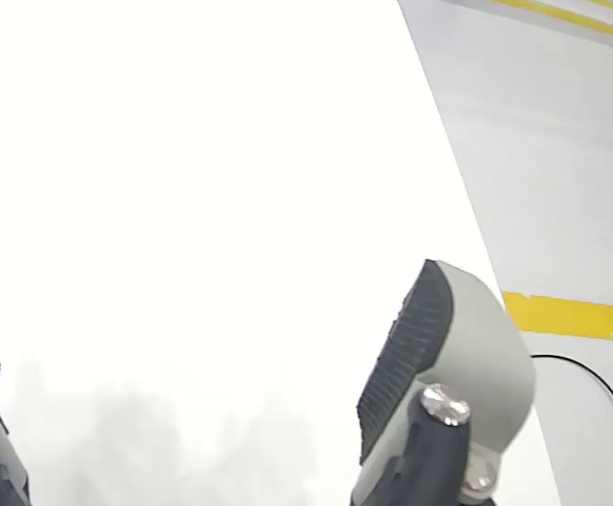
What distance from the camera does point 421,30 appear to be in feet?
5.529

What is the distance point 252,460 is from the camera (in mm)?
177

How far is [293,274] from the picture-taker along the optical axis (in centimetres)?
23.2

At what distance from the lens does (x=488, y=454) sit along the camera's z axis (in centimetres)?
8.8

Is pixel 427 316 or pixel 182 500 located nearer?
pixel 427 316

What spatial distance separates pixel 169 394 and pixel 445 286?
0.129 meters

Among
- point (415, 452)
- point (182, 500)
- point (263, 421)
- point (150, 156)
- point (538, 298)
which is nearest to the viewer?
point (415, 452)

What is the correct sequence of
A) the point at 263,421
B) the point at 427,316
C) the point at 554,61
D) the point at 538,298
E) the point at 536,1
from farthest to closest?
the point at 536,1 > the point at 554,61 > the point at 538,298 > the point at 263,421 > the point at 427,316

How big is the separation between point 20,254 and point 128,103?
0.123 m

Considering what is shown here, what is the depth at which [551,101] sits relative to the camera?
1671mm

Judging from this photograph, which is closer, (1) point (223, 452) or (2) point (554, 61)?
(1) point (223, 452)

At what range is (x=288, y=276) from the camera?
230 millimetres

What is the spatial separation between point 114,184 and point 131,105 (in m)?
0.066

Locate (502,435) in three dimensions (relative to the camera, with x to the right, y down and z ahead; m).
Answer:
(0.034, 0.033, 0.088)

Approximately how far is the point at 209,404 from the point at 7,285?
0.347 ft

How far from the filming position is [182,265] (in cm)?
21.4

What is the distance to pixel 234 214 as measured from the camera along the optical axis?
0.792 ft

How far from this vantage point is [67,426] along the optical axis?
160mm

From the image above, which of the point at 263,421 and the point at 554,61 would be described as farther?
the point at 554,61

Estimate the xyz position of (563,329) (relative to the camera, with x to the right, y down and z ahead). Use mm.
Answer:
(585, 184, 1154)

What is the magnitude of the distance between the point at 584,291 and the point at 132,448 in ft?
4.169

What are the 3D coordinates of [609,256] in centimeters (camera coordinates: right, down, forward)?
(78.2, 1.6, 131.2)

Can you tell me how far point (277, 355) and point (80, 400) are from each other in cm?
8.7
